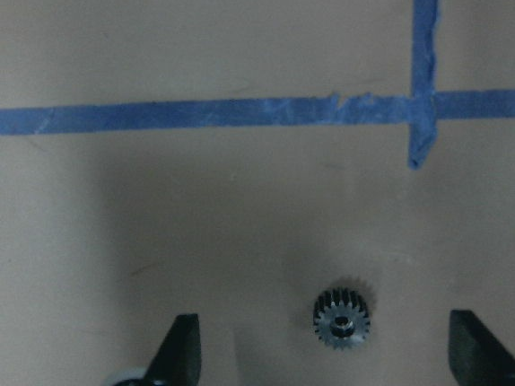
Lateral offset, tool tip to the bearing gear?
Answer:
Right 0.3 in.
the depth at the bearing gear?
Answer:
Approx. 6.5 in.
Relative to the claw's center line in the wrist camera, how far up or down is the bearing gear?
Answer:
Down 0.1 in.
